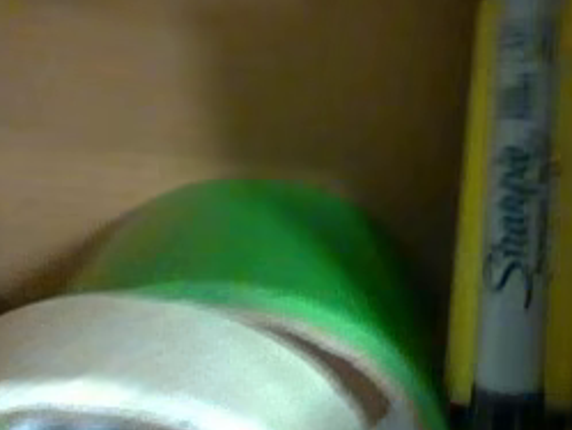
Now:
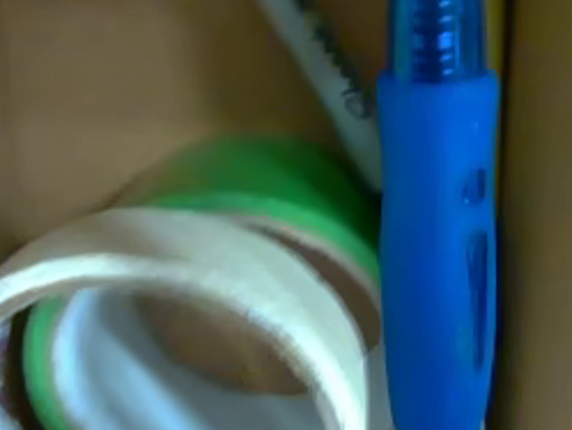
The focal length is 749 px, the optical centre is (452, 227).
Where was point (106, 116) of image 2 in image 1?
[92, 143]
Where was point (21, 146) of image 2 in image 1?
out of view
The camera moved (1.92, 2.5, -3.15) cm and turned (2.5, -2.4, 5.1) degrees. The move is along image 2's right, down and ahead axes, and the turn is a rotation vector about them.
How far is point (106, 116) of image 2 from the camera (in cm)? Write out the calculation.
Same point in image 1: (92, 143)
Lens distortion: small
With the camera's turn undone = (92, 143) rotated by (-2.5, 2.4, -5.1) degrees = (126, 207)
Shift in y = 207 - 116 = 91 px
Pixels from centre = 207 - 227 = -20 px
Depth = (focal length * move down - pixels from centre * move ahead) / shift = (749 * 2.5 - (-20) * (-3.15)) / 91 = (1872.5 - 63) / 91 = 1809.5 / 91 = 19.9 cm
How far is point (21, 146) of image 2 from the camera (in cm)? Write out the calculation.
Same point in image 1: out of view, so can't triangulate
Estimated depth ~ 19.8 cm
